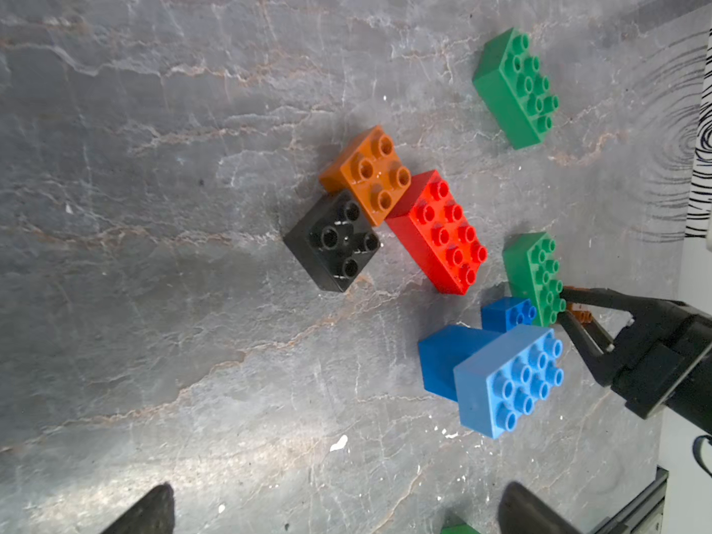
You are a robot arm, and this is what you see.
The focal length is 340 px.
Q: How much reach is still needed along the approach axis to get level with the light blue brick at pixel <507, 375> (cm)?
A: 7.2 cm
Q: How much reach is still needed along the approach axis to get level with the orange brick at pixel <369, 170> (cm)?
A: 10.1 cm
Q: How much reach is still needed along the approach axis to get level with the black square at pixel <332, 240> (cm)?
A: 8.1 cm
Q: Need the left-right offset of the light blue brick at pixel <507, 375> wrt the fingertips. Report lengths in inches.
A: right by 3.3 in
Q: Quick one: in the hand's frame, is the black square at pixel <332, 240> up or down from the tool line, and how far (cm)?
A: up by 4.5 cm
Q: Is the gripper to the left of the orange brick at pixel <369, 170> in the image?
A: yep
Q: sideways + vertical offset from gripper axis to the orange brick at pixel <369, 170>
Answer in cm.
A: right by 1.6 cm, then up by 7.0 cm
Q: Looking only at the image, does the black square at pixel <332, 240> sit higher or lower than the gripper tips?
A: higher
